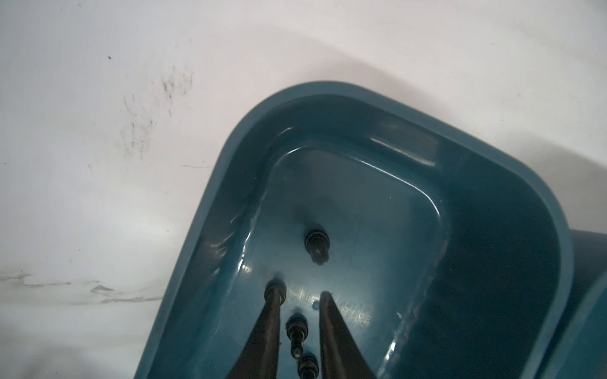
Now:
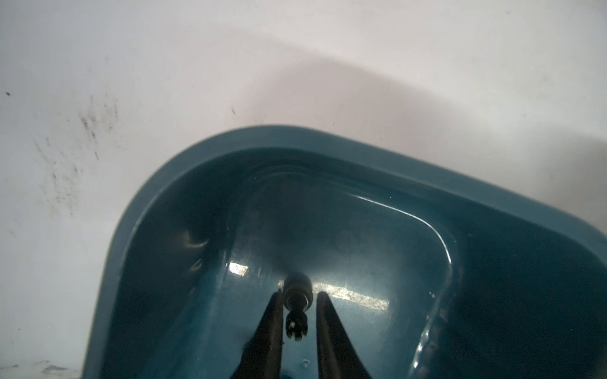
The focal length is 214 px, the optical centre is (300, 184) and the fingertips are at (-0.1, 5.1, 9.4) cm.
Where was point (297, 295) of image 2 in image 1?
[317, 238]
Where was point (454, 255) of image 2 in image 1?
[446, 224]
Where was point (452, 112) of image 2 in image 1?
[448, 111]
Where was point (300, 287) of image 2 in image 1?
[319, 234]
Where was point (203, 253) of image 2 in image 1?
[243, 210]
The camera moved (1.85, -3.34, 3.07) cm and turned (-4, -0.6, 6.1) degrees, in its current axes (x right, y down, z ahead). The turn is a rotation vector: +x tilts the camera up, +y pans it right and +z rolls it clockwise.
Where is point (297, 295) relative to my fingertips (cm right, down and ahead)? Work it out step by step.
Match in image 1: (317, 238)
Lens distortion: small
Without the rotation = (317, 238) rotated by (4, 0.6, -6.1) degrees = (324, 220)
Disparity in y = 220 - 295 = -75 px
Pixels from centre = 220 - 184 = 36 px
Depth = (focal length * move down - pixels from centre * move ahead) / disparity = (214 * (-3.34) - 36 * 3.07) / (-75) = (-714.76 - 110.52) / (-75) = -825.28 / (-75) = 11.0 cm
Right of the camera: about -0.2 cm
Down from the camera: about 5.4 cm
Offset = (right, down, depth) - fingertips = (-0.2, 5.4, 11.0) - (-0.1, 5.1, 9.4) = (-0.1, 0.3, 1.6) cm
Would closing now pinch that exact spot? maybe
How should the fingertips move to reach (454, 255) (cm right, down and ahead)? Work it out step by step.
Match in image 1: (446, 224)
Lens distortion: small
Without the rotation = (446, 224) rotated by (4, 0.6, -6.1) degrees = (451, 193)
Disparity in y = 193 - 255 = -62 px
Pixels from centre = 193 - 184 = 9 px
Depth = (focal length * move down - pixels from centre * move ahead) / disparity = (214 * (-3.34) - 9 * 3.07) / (-62) = (-714.76 - 27.63) / (-62) = -742.39 / (-62) = 12.0 cm
Right of the camera: about 8.7 cm
Down from the camera: about 3.8 cm
Offset = (right, down, depth) - fingertips = (8.7, 3.8, 12.0) - (-0.1, 5.1, 9.4) = (8.8, -1.3, 2.6) cm
Would closing now pinch that exact spot? no
